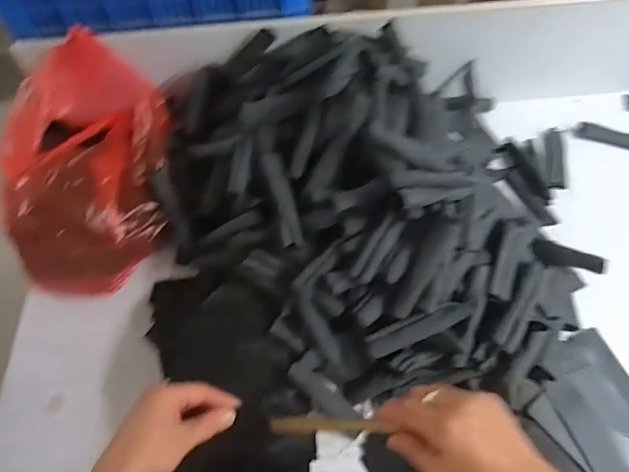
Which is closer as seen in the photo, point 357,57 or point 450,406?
point 450,406

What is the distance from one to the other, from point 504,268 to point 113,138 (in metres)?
0.691

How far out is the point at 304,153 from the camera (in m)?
0.683

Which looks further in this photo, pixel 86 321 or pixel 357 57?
pixel 86 321

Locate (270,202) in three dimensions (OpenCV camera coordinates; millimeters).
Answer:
(-69, -54, 697)

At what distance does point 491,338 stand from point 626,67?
3.616 ft

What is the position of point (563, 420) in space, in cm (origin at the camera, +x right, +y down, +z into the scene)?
(32.9, 24.1, 63.5)

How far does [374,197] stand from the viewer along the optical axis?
0.632 m

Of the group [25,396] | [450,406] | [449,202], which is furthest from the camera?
[25,396]

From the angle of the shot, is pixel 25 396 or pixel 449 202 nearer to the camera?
pixel 449 202

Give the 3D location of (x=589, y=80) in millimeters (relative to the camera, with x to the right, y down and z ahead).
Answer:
(841, -479, 1386)

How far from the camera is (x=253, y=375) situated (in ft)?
2.162

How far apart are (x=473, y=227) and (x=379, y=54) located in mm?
382

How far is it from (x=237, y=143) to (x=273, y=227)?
15.3cm

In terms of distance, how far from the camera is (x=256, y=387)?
654 millimetres

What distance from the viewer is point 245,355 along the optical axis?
0.665m

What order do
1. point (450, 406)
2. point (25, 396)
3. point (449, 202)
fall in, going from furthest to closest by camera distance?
point (25, 396), point (449, 202), point (450, 406)

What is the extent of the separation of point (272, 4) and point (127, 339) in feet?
2.180

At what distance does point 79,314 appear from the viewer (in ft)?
2.536

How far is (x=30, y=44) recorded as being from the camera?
31.99 inches

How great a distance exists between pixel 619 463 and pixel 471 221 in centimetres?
35.8

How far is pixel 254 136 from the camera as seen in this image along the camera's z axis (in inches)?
28.11

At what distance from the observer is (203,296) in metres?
0.736
